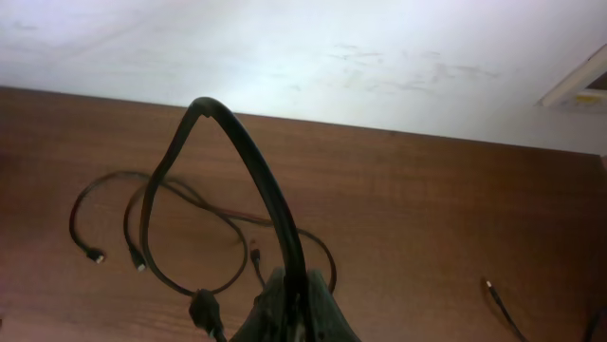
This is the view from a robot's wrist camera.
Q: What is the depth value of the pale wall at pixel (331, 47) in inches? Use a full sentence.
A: The camera's distance to the pale wall at pixel (331, 47) comes out to 18.6 inches.
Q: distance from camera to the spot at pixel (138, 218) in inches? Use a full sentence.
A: By my estimate, the spot at pixel (138, 218) is 21.8 inches from the camera.
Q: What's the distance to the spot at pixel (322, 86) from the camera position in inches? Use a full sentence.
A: The camera is separated from the spot at pixel (322, 86) by 21.8 inches.
